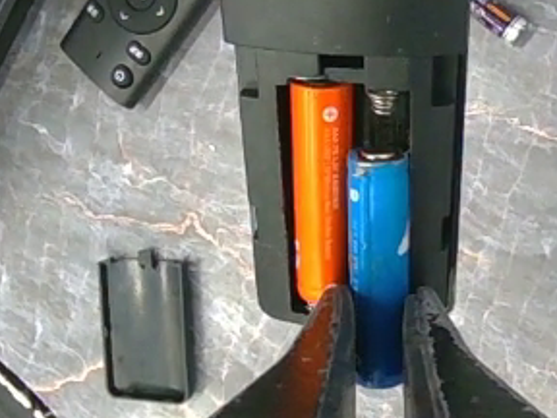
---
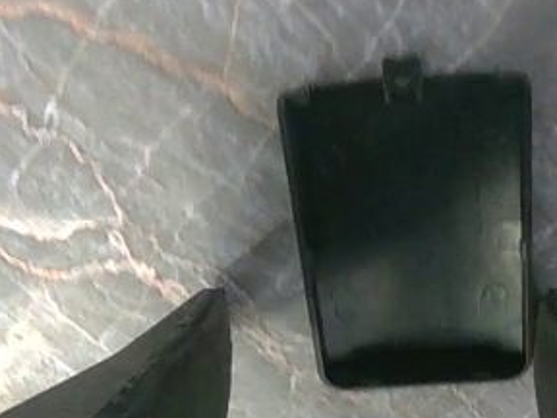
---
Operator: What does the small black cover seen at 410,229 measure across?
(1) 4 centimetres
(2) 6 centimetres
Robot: 1
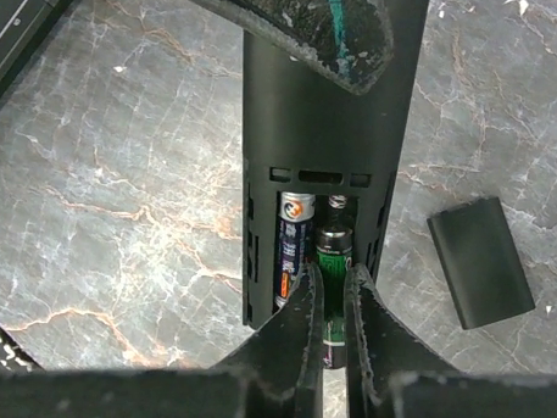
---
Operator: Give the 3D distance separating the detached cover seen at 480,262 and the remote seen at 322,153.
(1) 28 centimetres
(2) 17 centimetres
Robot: 2
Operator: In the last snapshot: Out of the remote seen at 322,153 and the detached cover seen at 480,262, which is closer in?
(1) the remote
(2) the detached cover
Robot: 1
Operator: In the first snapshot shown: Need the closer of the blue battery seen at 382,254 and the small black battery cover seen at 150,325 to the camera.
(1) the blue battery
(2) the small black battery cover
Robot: 1
